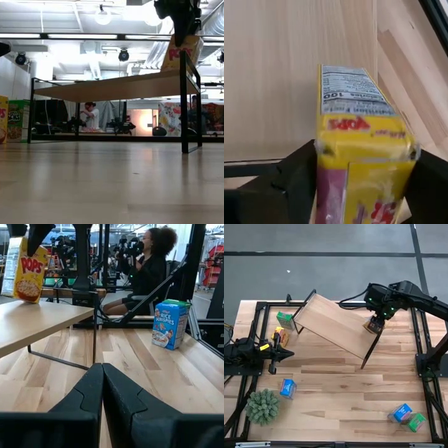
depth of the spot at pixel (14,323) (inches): 11.6
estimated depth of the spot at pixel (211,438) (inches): 1.5
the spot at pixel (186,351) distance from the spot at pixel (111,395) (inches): 22.6
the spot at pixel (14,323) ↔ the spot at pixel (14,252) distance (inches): 7.0
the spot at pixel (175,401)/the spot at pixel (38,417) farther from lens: spot at pixel (175,401)
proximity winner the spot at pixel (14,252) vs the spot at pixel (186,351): spot at pixel (14,252)
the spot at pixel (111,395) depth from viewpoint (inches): 3.2
